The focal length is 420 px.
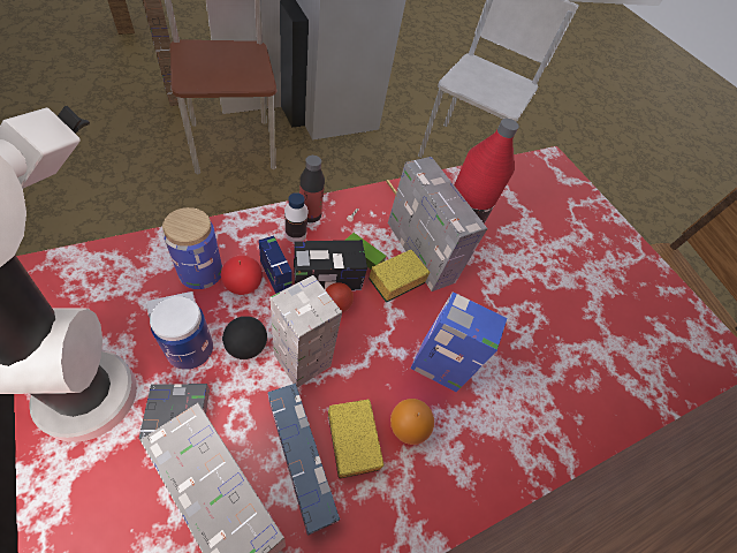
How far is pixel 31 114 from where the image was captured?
0.510 m

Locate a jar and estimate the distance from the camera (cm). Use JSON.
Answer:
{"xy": [192, 247], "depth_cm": 68.4}

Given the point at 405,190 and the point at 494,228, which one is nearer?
the point at 405,190

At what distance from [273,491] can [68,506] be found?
0.887ft

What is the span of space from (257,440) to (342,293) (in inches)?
10.93

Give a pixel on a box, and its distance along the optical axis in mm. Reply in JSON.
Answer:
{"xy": [458, 342], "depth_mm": 632}

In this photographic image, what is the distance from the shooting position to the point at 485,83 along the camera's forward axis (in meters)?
2.196

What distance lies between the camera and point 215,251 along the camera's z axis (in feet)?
2.422

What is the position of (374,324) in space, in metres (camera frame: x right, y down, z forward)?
(0.012, 0.090, 0.801)

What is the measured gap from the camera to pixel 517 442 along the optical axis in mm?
717

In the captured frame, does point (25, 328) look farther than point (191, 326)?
No

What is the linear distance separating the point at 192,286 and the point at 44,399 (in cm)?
28.4

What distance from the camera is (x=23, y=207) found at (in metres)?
0.396

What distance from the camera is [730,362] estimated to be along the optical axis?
34.69 inches

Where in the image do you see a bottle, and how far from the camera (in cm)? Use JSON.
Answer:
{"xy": [312, 188], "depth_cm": 83.1}

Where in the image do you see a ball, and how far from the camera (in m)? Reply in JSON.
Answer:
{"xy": [244, 338], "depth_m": 0.673}

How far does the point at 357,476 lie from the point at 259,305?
0.340 m

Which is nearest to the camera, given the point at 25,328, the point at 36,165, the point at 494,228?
the point at 25,328

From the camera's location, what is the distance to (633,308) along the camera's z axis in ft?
3.026

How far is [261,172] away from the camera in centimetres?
223.3

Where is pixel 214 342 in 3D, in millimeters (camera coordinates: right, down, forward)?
(-265, 114, 732)
